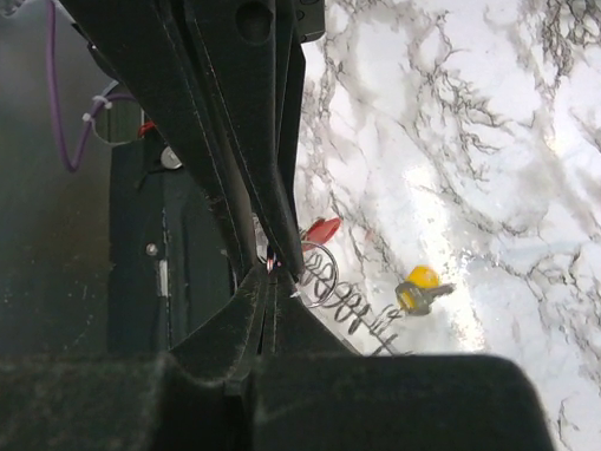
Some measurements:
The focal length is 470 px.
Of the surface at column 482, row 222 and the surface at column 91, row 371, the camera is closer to the surface at column 91, row 371.
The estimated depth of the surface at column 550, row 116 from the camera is 41 centimetres.
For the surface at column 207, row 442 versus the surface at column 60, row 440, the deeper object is the surface at column 207, row 442.
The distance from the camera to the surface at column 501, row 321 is 36 centimetres.
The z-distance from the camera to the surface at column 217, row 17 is 10 centimetres.
